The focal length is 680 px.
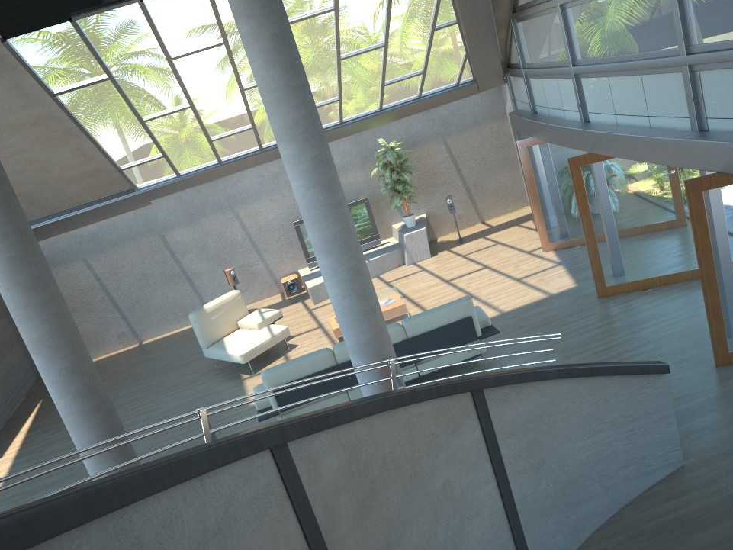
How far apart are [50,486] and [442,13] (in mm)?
8531

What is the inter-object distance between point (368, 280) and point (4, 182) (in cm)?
280

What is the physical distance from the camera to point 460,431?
414cm

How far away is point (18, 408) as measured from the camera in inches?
483

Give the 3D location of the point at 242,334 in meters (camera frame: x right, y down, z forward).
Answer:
(-2.01, 0.96, 10.97)

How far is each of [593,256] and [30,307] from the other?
681 centimetres

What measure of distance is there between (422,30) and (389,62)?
0.82 metres

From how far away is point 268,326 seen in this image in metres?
11.0

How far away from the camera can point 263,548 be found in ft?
8.08

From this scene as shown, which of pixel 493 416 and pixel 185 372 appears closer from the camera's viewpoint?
pixel 493 416

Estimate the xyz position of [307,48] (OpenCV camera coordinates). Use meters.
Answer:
(-0.85, -3.24, 9.65)

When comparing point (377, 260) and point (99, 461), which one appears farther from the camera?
point (377, 260)

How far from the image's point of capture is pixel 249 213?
1361cm

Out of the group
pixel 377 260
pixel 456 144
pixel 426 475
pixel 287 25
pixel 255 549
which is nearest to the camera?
pixel 255 549

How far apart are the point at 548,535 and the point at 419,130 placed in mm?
10190

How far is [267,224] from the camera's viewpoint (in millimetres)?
13730

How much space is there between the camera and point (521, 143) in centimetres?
1102

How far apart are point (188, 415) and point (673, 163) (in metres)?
5.31

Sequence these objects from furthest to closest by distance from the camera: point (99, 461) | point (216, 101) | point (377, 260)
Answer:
1. point (377, 260)
2. point (216, 101)
3. point (99, 461)

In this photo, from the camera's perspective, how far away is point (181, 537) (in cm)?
201

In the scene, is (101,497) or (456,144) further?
(456,144)

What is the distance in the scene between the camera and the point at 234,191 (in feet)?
44.2

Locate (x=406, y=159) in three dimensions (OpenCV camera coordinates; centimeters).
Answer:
(78, -227, 1323)
